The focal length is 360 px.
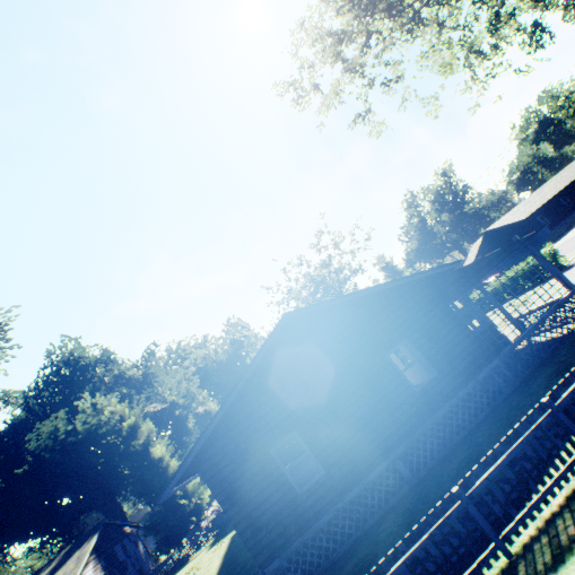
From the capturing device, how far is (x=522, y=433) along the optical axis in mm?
6637

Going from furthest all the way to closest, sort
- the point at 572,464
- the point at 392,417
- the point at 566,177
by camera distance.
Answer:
the point at 566,177 → the point at 392,417 → the point at 572,464

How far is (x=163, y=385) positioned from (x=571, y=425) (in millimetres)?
47554

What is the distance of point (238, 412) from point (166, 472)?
28218 millimetres

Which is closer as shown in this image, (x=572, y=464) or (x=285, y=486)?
(x=572, y=464)

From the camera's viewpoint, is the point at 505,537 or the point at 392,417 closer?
the point at 505,537

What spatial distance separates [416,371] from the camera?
1855 cm

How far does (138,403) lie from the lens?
49.5 metres

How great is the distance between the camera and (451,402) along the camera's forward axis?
11.9m

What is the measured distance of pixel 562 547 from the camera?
5348mm

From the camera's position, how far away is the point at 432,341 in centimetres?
1271

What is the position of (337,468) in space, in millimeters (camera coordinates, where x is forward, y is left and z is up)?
(11183, -1577, -5717)

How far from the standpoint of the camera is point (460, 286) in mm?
12946

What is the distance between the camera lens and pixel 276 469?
36.5 feet

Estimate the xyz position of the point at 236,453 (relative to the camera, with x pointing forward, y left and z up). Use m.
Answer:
(11.27, 1.59, -5.27)

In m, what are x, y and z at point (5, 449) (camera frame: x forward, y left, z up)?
(41.89, 32.78, -18.92)

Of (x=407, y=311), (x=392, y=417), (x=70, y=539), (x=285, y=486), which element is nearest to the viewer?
(x=285, y=486)

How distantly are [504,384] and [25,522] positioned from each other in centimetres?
4234

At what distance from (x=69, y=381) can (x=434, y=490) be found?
50.1m

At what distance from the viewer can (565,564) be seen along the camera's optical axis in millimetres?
5060

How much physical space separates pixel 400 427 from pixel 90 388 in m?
42.2

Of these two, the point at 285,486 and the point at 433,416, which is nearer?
the point at 285,486

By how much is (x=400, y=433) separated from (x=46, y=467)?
1526 inches
